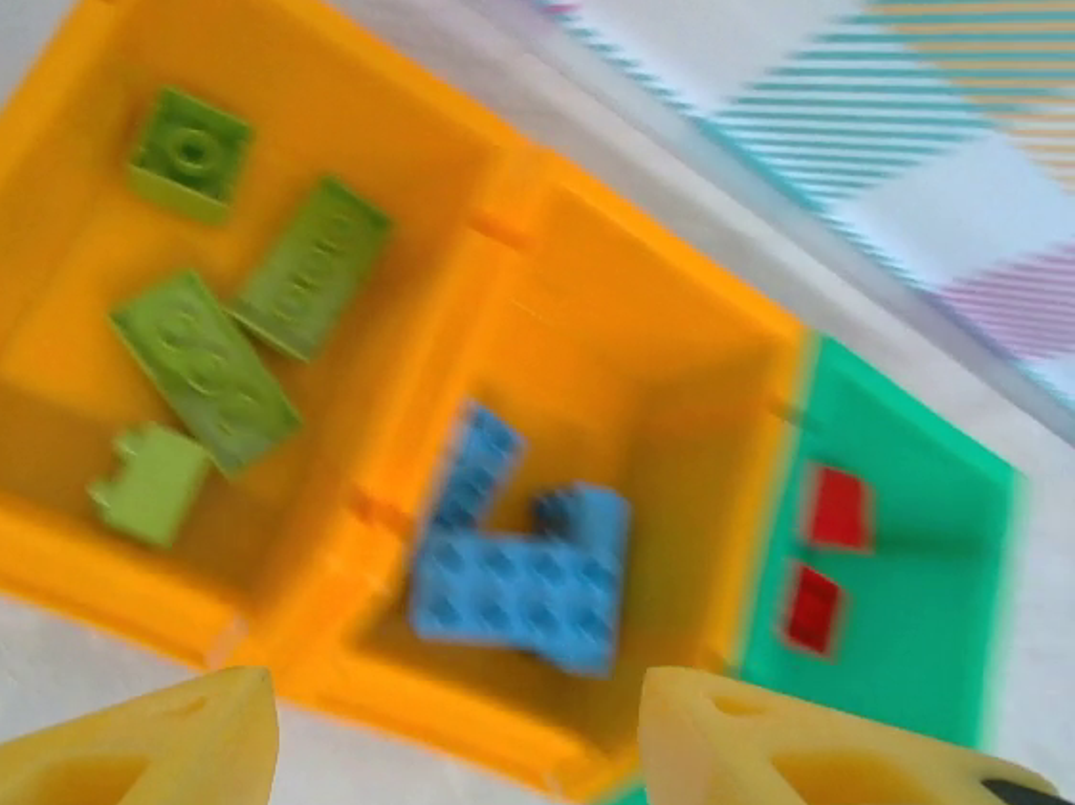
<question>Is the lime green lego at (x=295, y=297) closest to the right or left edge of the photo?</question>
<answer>left</answer>
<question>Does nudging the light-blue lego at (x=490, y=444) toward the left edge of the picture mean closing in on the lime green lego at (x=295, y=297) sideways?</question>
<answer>yes</answer>
